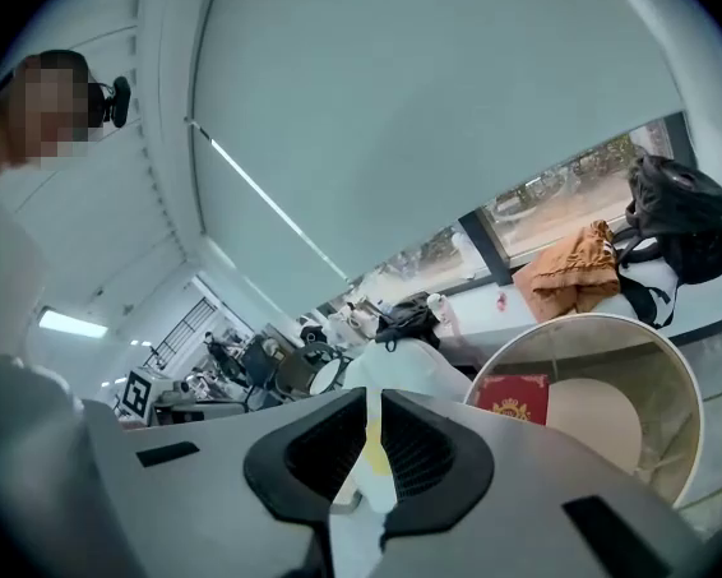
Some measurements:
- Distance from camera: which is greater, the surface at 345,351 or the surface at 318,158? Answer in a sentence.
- Measured from the camera, the farther of the surface at 345,351 and the surface at 318,158 is the surface at 345,351.
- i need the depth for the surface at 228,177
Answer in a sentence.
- The range from the camera to the surface at 228,177 is 121.8 centimeters.
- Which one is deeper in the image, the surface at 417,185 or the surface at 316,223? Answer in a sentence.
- From the camera's viewpoint, the farther of the surface at 316,223 and the surface at 417,185 is the surface at 316,223.
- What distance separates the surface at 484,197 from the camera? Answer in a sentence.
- The camera sees the surface at 484,197 at a depth of 55.4 centimeters.
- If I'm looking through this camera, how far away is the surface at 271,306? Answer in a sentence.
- The camera is separated from the surface at 271,306 by 267.1 centimeters.
